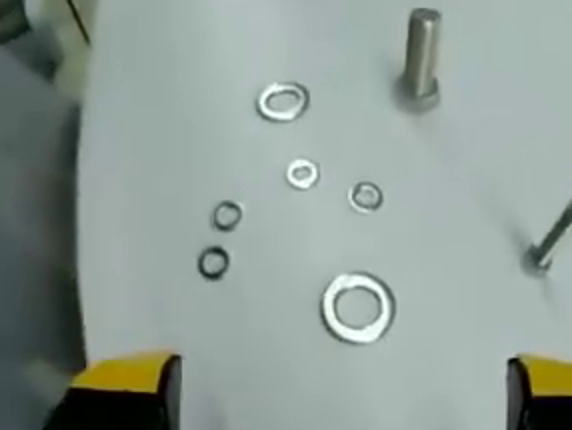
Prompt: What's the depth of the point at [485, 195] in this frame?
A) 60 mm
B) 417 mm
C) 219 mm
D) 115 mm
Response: C

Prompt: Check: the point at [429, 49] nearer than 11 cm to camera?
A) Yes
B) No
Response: B

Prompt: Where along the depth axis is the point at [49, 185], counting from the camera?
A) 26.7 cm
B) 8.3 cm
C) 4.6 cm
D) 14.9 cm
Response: A

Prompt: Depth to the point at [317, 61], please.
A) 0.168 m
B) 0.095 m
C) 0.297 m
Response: C

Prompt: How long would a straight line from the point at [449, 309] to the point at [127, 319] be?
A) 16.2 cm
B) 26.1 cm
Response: A

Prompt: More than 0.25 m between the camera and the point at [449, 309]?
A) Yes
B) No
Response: B

